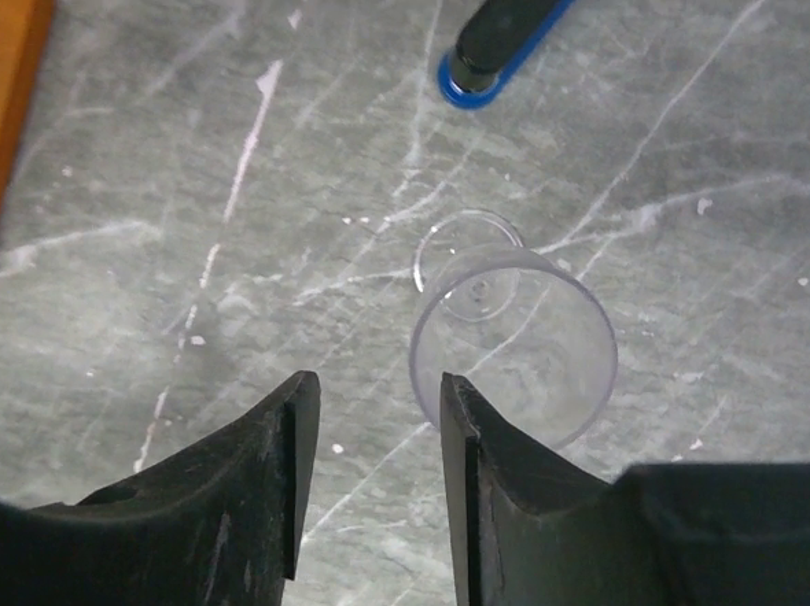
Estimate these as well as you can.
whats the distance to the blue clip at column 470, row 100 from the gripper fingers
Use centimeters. 23.3 cm
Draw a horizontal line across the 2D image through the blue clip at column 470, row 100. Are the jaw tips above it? no
